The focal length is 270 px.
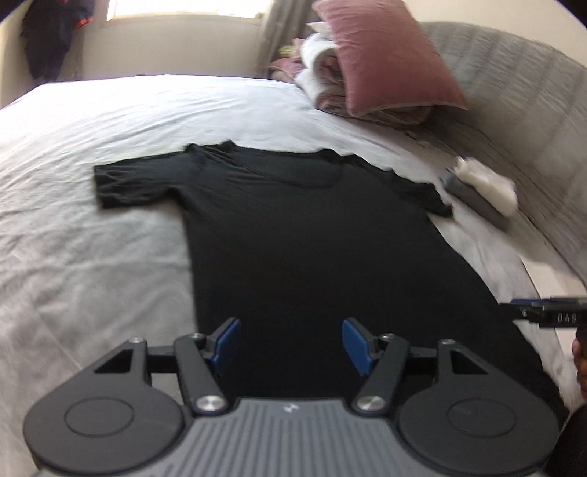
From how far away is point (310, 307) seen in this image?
0.230 m

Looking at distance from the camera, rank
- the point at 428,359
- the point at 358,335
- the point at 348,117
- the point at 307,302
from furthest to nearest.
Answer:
the point at 348,117
the point at 307,302
the point at 358,335
the point at 428,359

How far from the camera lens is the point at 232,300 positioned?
8.52 inches

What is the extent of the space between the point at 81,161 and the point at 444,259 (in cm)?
57.8

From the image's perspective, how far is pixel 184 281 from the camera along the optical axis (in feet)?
0.730

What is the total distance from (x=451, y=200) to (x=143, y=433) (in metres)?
0.630

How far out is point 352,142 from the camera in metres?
0.628

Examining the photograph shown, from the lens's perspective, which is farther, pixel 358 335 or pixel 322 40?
pixel 322 40

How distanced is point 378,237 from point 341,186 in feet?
0.406

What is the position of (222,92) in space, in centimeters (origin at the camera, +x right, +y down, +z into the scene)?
(-24.4, -59.0, 82.7)

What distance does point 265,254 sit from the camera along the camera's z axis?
0.264 meters

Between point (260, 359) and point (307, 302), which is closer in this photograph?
point (260, 359)

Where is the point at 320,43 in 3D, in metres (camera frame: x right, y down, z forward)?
(0.122, -0.891, 0.875)

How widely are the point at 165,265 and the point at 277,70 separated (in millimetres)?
2141

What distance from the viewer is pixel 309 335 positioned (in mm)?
208

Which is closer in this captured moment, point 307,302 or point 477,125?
point 307,302

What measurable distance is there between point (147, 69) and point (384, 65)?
6.936ft

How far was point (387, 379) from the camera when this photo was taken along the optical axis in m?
0.070

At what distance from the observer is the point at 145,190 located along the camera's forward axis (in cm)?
30.4

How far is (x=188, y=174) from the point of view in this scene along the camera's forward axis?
0.347 meters

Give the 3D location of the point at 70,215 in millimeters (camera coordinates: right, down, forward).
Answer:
(-260, -50, 243)

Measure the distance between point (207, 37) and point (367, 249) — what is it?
242.9 cm

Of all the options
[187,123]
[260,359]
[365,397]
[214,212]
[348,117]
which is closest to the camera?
[365,397]
